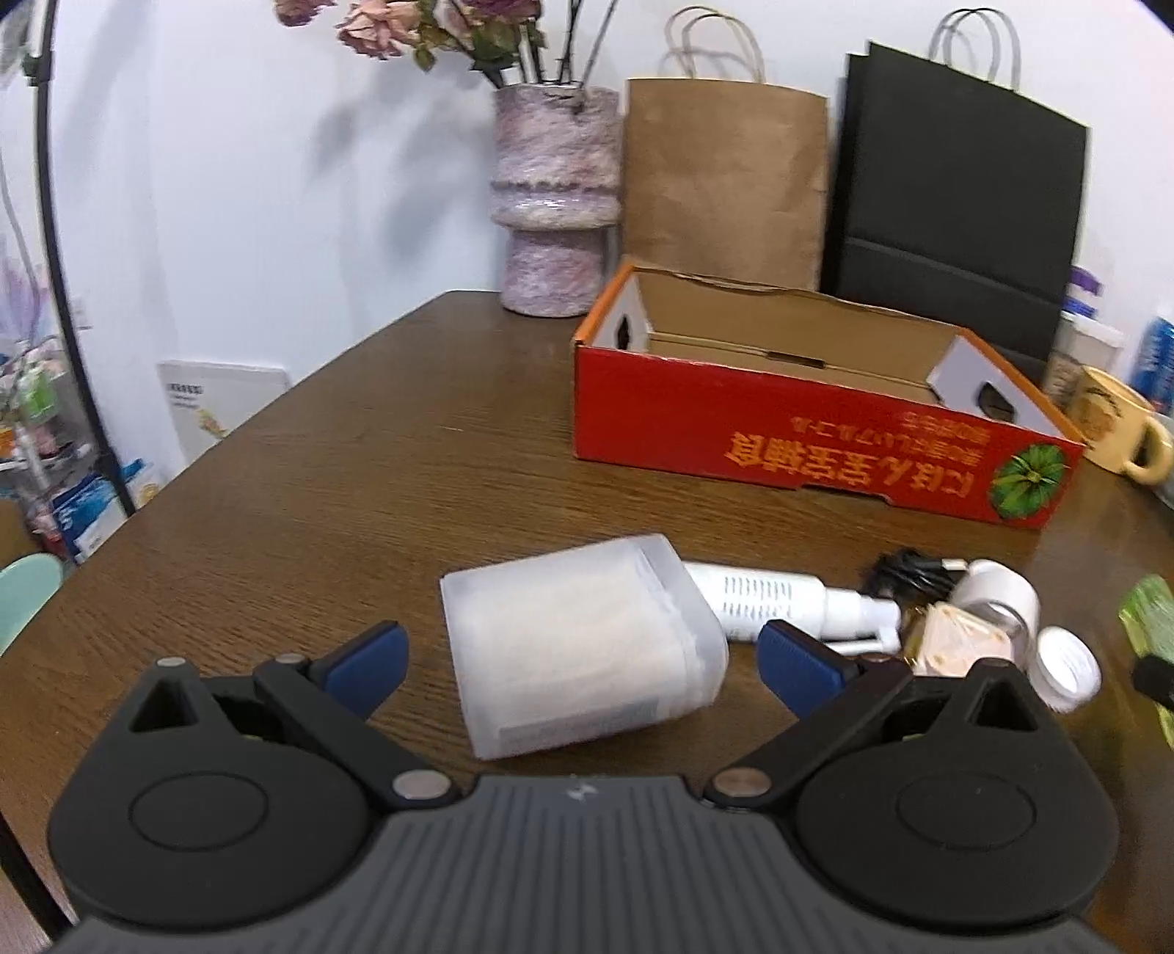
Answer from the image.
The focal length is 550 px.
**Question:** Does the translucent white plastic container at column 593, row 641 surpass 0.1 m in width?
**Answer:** no

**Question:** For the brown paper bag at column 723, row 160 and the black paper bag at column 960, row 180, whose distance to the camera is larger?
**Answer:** the brown paper bag

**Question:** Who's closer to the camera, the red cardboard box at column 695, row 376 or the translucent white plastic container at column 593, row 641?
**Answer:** the translucent white plastic container

